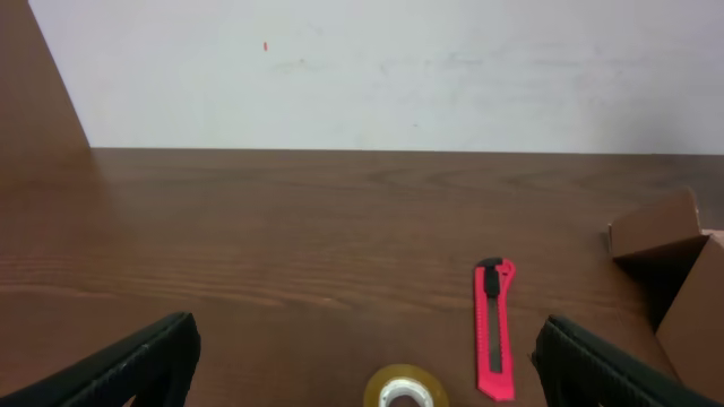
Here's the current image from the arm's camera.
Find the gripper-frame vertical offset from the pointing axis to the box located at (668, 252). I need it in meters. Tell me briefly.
It's 0.091 m down.
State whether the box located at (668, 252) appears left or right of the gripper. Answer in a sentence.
To bring the tool in line with the box located at (668, 252), nudge it right.
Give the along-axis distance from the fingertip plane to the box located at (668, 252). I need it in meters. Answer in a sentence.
Moving straight along its axis, the tool tip reaches the level of the box located at (668, 252) after 0.175 m.
